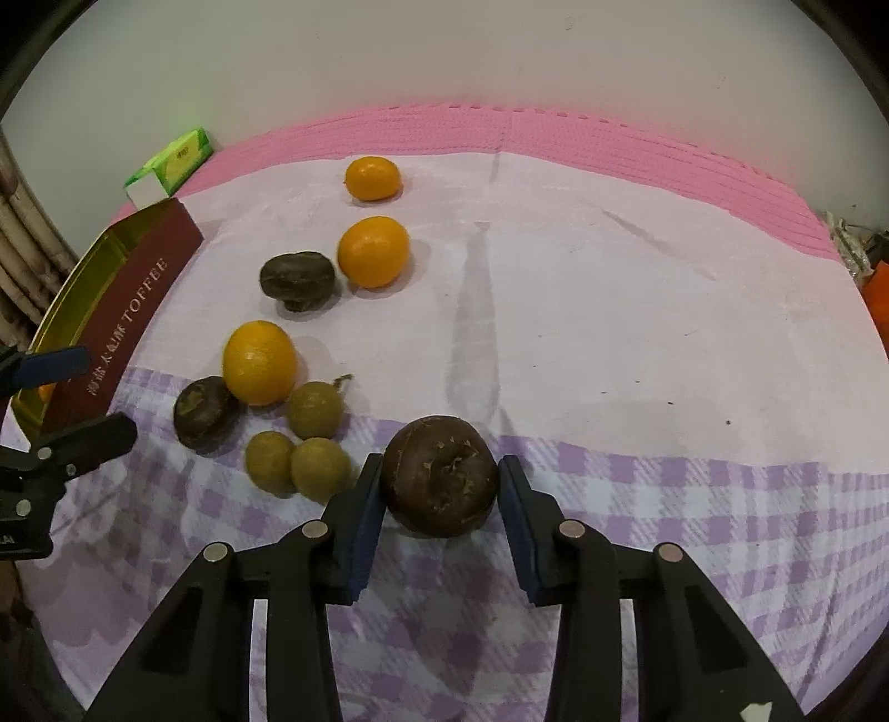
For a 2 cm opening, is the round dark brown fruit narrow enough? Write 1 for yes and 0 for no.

0

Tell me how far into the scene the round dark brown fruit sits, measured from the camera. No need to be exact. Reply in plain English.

I'd say 10 cm.

